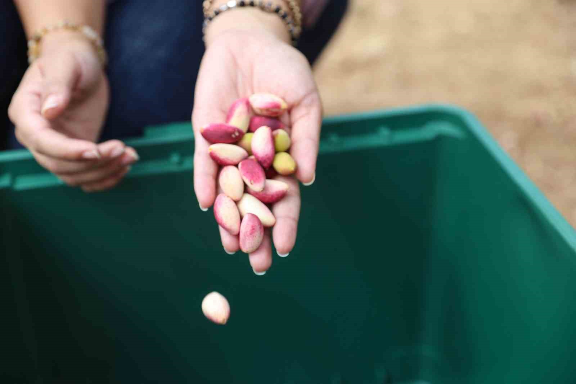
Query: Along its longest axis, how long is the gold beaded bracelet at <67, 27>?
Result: 6.0 cm
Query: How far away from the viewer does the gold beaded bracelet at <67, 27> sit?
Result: 68.3 cm
